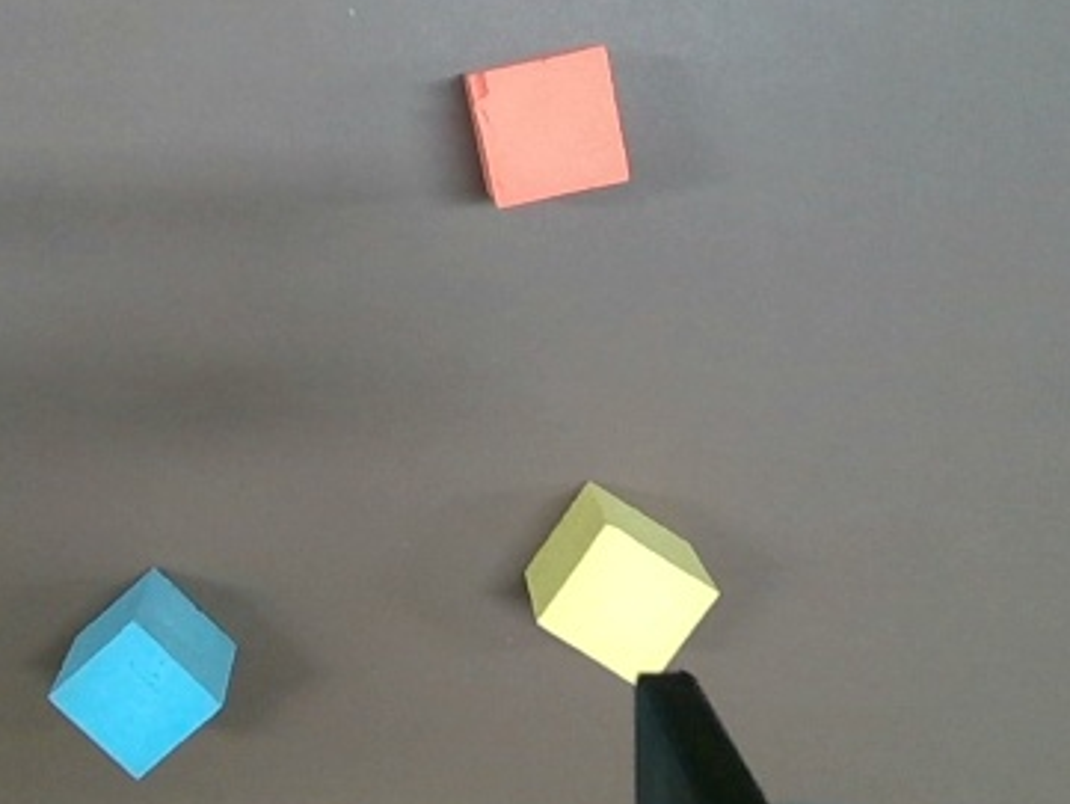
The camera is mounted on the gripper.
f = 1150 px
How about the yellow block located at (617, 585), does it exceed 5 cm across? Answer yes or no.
yes
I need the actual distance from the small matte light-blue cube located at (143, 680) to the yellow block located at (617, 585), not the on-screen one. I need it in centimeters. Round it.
23
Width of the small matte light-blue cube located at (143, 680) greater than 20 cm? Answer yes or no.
no
